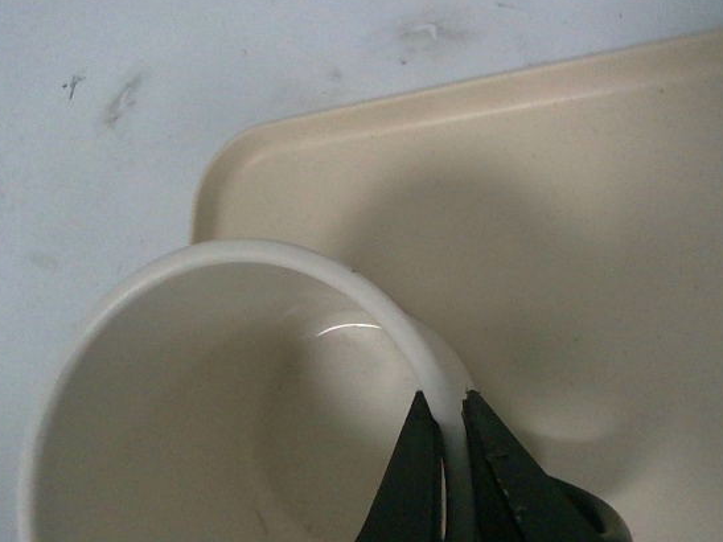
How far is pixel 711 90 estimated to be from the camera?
0.157 metres

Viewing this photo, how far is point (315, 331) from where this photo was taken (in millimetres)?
169

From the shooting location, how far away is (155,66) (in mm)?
275

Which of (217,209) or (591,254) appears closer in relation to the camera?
(591,254)

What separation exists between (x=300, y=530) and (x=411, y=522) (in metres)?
0.108

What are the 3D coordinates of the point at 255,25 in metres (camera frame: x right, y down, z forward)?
(-0.050, -0.116, 0.252)

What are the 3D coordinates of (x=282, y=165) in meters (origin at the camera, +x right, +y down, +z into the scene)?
(-0.033, -0.044, 0.222)

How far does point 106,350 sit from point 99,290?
0.149m

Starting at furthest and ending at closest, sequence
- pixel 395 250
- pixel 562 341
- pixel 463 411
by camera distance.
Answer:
1. pixel 395 250
2. pixel 562 341
3. pixel 463 411

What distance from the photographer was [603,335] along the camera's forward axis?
154mm

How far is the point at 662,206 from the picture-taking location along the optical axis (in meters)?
0.156

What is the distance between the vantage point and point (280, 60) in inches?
9.45

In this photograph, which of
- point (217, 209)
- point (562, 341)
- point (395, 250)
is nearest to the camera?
point (562, 341)

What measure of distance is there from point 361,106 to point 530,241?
84mm

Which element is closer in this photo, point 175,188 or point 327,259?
point 327,259

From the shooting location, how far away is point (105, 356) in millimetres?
115

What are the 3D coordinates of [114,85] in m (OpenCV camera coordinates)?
(-0.130, -0.098, 0.284)

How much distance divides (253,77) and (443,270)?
13.4 cm

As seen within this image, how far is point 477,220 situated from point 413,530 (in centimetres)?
13.0

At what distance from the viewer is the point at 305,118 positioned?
0.700ft

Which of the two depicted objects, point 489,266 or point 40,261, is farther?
point 40,261

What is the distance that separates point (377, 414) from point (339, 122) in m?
0.114

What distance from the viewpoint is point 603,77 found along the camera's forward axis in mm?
170
